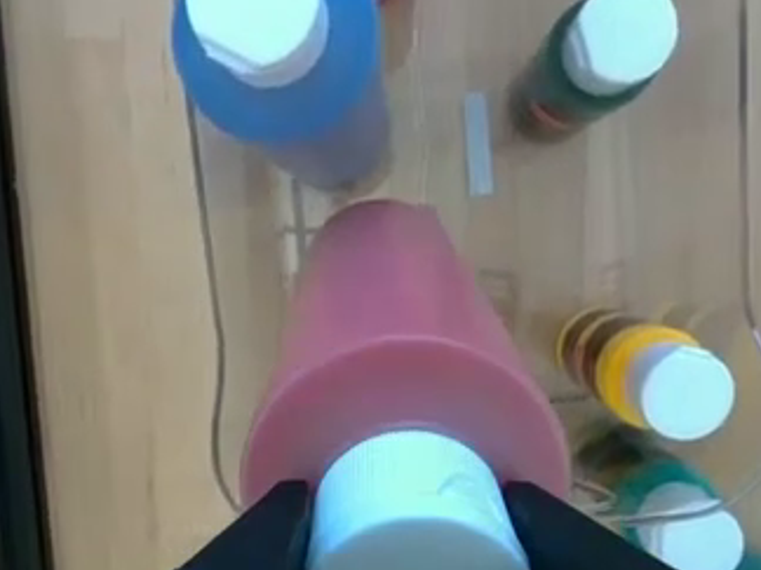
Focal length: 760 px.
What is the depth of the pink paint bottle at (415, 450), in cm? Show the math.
Physical span ≈ 4.5 cm
Opposite edges: (259, 411), (566, 489)
Apparent span = sqrt((566 - 259)^2 + (489 - 411)^2) = 317 px
Distance = focal length * physical span / apparent span = 760 * 4.5 / 317 = 10.8 cm
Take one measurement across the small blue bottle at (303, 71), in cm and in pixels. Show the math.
Physical span ≈ 4.6 cm
Opposite edges: (179, 71), (379, 71)
Apparent span = 379 - 179 = 200 px
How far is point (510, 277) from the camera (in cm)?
31.7
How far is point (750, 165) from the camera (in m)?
0.302
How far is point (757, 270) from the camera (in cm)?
30.9
